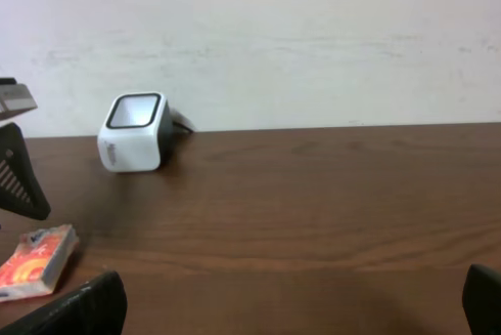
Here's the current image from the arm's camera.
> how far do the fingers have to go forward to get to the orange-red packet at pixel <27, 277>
Roughly 15 centimeters
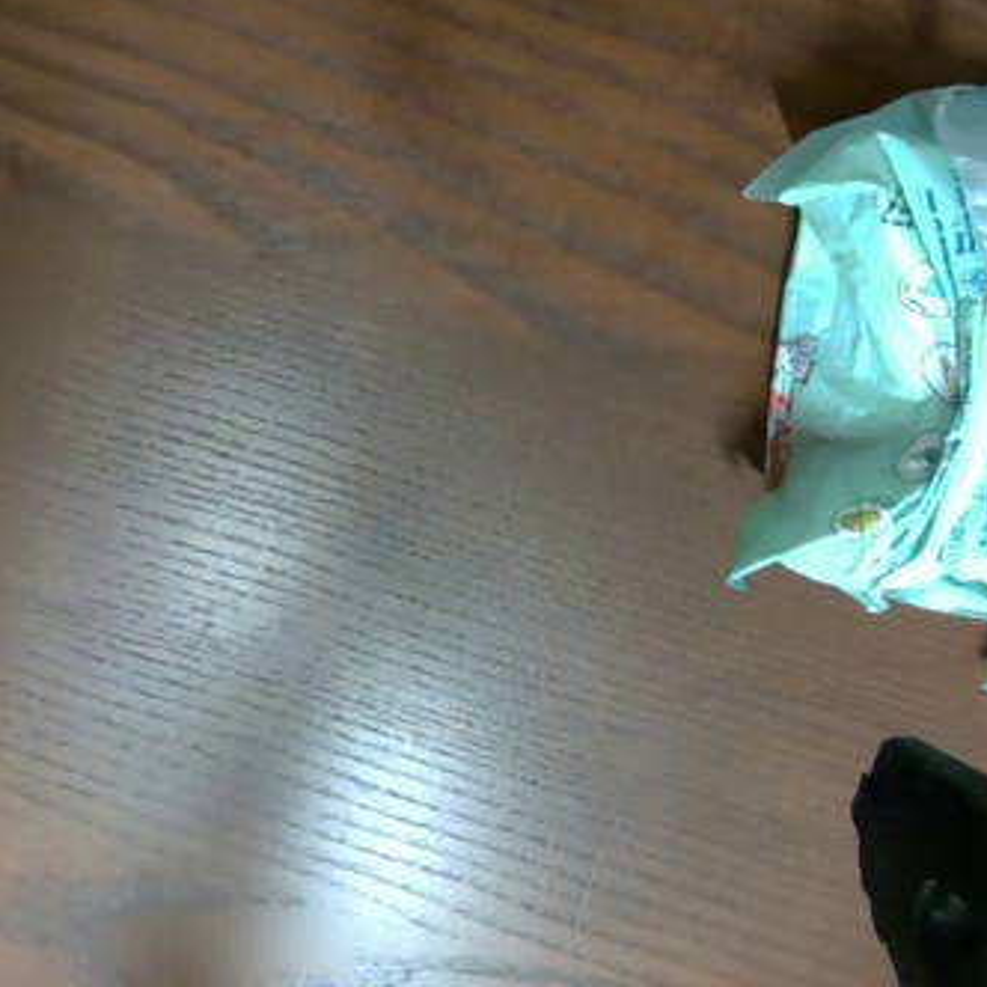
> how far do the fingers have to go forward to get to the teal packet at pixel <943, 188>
Roughly 12 centimeters
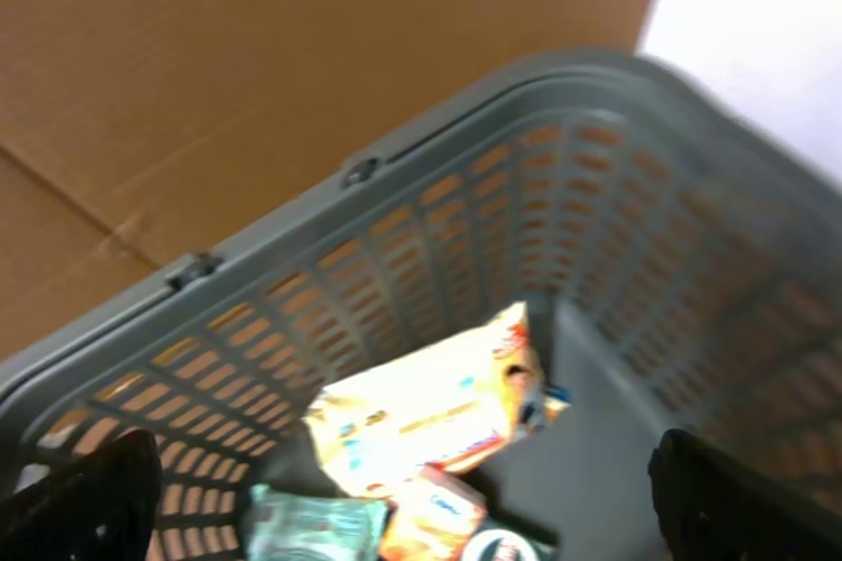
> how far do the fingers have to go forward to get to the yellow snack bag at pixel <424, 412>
Roughly 25 centimeters
